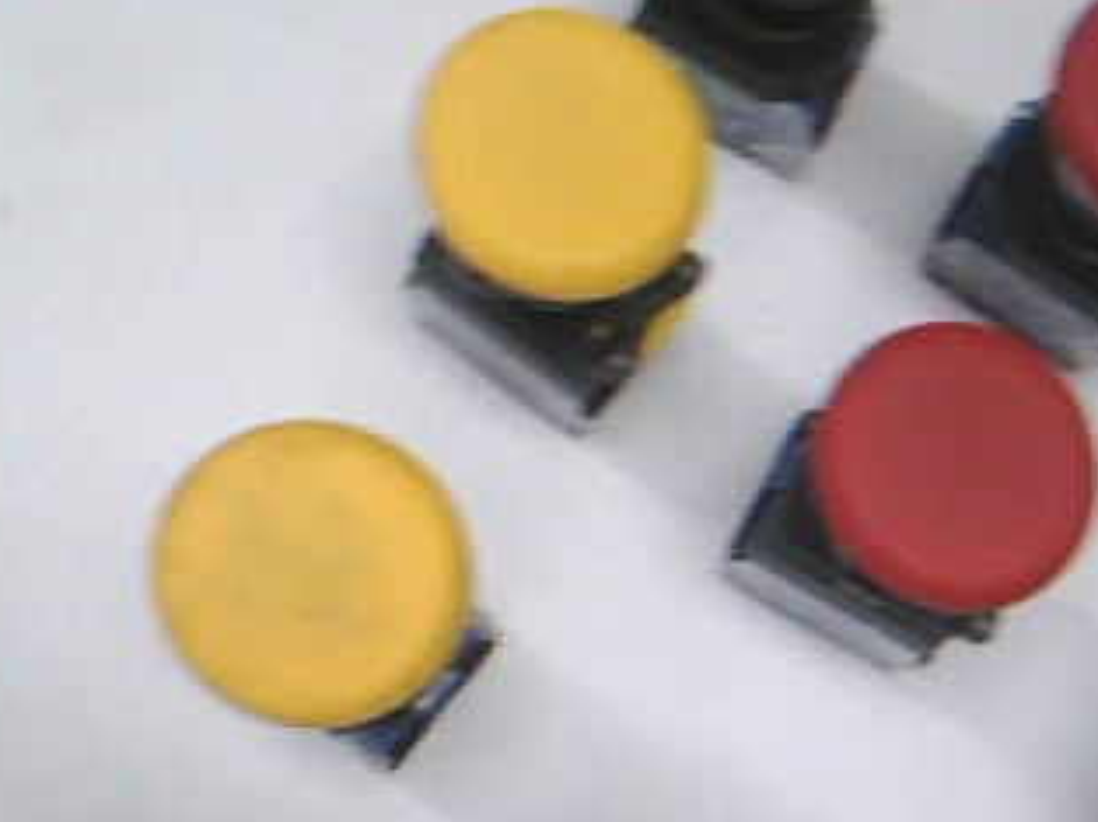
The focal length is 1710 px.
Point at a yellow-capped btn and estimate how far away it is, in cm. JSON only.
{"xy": [757, 1], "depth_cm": 25.2}
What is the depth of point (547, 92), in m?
0.219
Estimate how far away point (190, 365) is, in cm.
28.1
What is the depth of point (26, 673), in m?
0.271
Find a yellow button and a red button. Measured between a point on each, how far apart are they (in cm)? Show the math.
Yellow button: at (564, 134), depth: about 21.9 cm
Red button: at (952, 466), depth: about 21.9 cm
Difference across the image: about 6.5 cm
Depth difference = 21.9 - 21.9 = 0.0 cm
Straight-line distance = sqrt(difference across the image^2 + depth difference^2) = sqrt(6.5^2 + 0.0^2) = 6.5 cm
